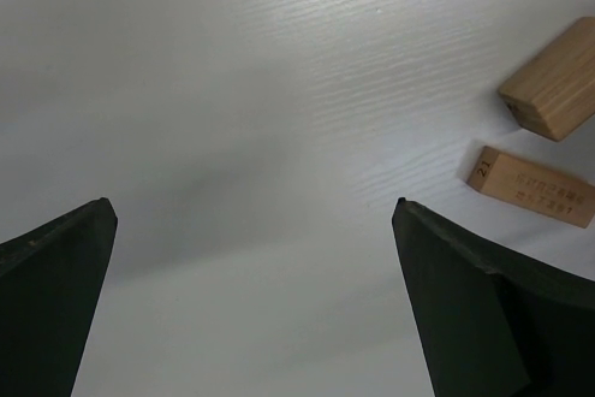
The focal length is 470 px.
If this photo were printed on thin paper, held up to a light and viewed from the back, on which side would the printed tan brick near x=535, y=189 be: left or right? left
From the camera's perspective, if the gripper moves sideways to knock the tan block near x=573, y=77 aside, is the gripper side closest to the tan block near x=573, y=77 its right or left? right
